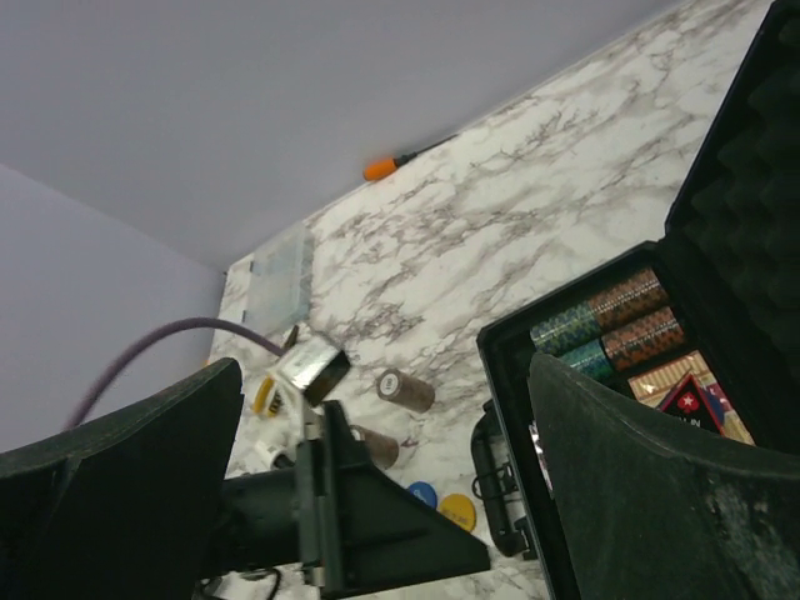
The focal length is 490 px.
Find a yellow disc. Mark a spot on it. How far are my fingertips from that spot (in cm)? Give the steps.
Where the fingertips would meet: at (384, 368), depth ≈ 14.9 cm
Yellow disc: at (456, 506), depth ≈ 53.6 cm
Ahead = object depth - fingertip depth = 53.6 - 14.9 = 38.7 cm
Right of the fingertips ≈ 6.4 cm
Down from the fingertips ≈ 20.4 cm
Straight-line distance = √(ahead² + right² + down²) = √(38.7² + 6.4² + 20.4²) = 44.2 cm
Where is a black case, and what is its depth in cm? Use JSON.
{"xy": [726, 259], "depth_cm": 40.5}
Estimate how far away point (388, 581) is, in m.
0.246
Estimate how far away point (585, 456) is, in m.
0.103
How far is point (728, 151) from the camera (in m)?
0.379
